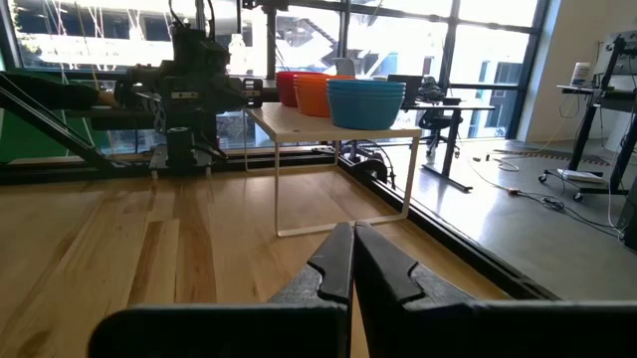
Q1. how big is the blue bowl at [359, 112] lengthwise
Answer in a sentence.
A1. End to end, the blue bowl at [359, 112] spans about 3.9 in.

